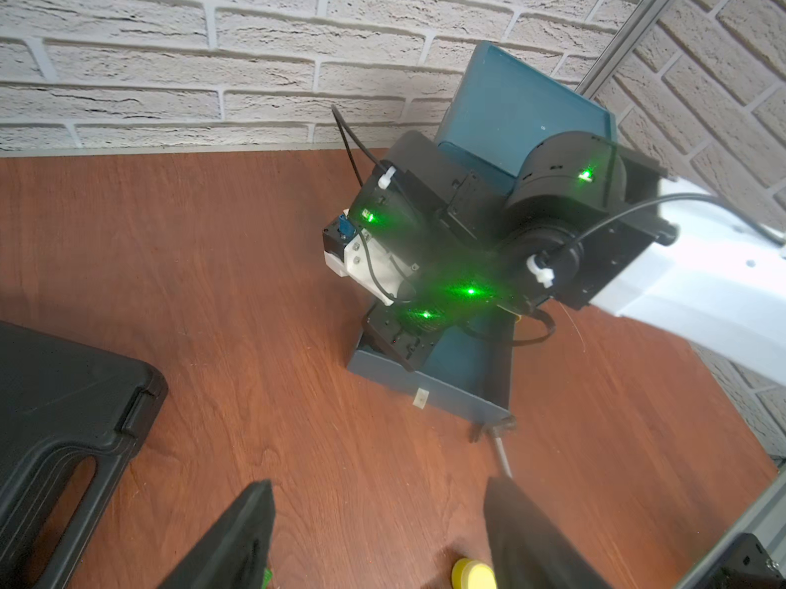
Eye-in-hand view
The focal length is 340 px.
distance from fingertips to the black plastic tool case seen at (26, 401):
12.5 inches
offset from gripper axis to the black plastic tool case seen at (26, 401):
10.7 inches left, 3.6 inches down
